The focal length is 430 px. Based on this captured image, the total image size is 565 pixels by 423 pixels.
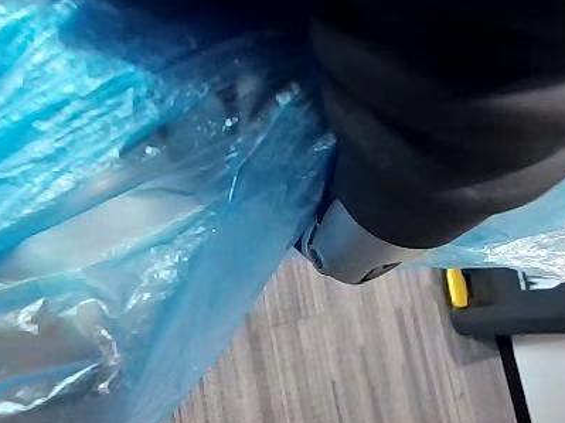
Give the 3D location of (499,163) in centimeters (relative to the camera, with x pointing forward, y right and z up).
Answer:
(6.3, 3.3, 0.7)

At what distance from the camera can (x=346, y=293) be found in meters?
1.038

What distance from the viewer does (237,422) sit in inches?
30.46

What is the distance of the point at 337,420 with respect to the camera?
93.1cm

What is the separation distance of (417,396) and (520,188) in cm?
122.4

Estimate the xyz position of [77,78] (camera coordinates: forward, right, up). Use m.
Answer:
(0.073, -0.034, 0.022)

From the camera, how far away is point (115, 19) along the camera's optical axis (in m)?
0.072

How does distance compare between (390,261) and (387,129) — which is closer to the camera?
(387,129)

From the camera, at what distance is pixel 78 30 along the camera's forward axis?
7.2cm

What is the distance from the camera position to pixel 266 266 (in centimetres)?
10.2

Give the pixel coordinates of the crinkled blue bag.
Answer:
[20,219]

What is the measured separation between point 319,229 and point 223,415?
0.756 m

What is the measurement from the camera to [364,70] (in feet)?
0.198

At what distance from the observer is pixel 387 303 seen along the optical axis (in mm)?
1146

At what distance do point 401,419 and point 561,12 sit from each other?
1.200 metres

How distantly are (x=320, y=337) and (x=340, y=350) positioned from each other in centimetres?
7.1

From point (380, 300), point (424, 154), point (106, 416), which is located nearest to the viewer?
point (424, 154)

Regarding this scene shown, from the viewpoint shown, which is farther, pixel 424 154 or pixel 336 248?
pixel 336 248
